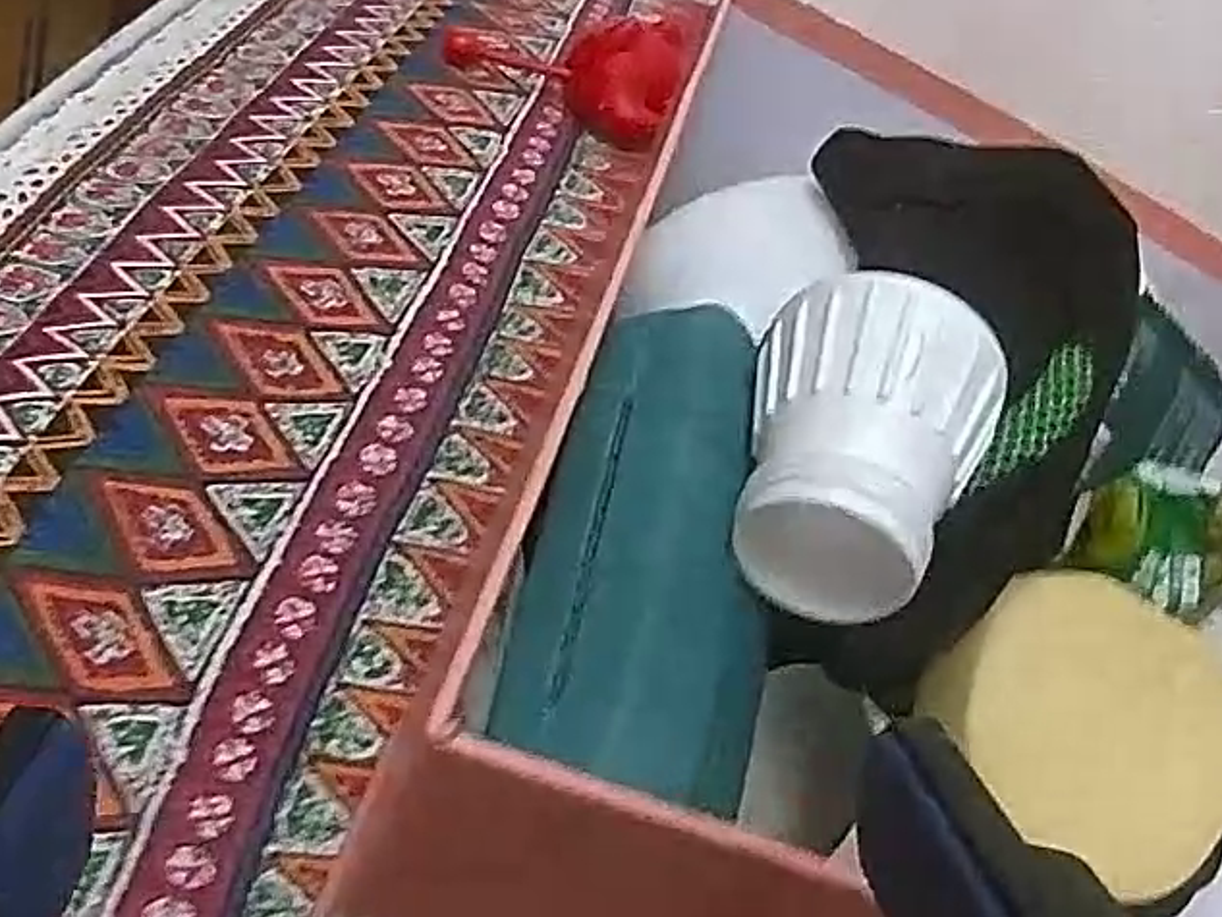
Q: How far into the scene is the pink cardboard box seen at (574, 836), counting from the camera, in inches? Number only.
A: 6.1
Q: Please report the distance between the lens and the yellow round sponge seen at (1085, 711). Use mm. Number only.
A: 235
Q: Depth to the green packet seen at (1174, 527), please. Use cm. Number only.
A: 25.6
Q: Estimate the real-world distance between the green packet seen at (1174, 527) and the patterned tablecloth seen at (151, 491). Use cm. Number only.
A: 26.4
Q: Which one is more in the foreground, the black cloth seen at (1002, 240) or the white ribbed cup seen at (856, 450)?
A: white ribbed cup
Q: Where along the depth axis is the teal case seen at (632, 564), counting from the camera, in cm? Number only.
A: 23.0
